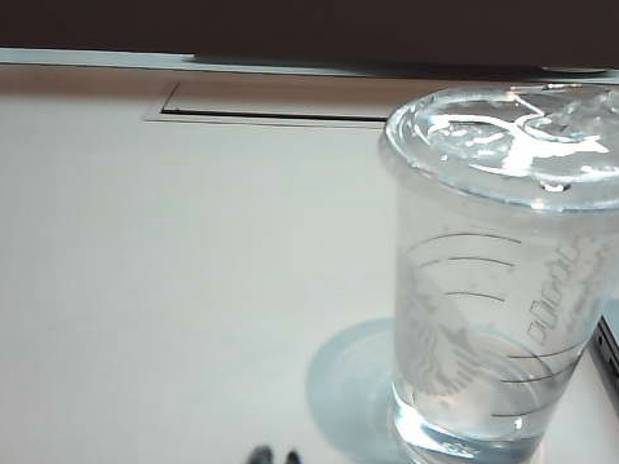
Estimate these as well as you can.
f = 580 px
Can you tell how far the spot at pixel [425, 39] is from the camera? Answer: Roughly 66.7 cm
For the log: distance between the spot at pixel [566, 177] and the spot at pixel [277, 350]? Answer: Roughly 18.9 cm
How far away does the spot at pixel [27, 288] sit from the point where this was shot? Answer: Roughly 35.7 cm
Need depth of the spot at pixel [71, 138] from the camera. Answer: Roughly 54.0 cm
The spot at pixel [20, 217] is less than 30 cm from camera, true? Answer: Nope
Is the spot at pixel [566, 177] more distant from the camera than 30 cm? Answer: Nope
